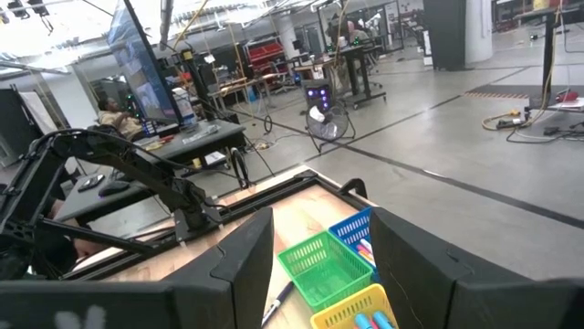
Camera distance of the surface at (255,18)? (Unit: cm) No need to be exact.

approximately 470 cm

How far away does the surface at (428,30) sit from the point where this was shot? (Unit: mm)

approximately 4883 mm

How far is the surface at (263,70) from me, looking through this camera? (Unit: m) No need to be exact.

approximately 5.04 m

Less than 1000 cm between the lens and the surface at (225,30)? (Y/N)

Y

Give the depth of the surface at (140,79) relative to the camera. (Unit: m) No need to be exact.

approximately 1.17 m

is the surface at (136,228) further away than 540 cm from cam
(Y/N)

N

